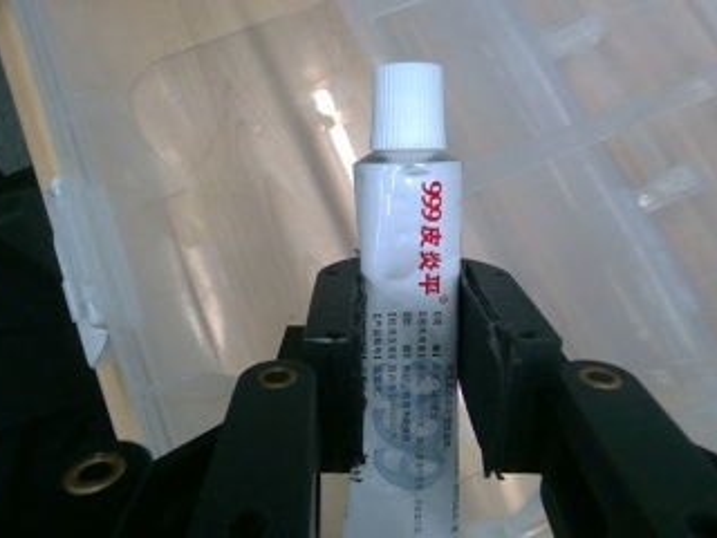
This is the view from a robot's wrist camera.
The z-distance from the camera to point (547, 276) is 28 cm.
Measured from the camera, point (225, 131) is 30 cm away.
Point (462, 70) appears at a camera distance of 31 cm.
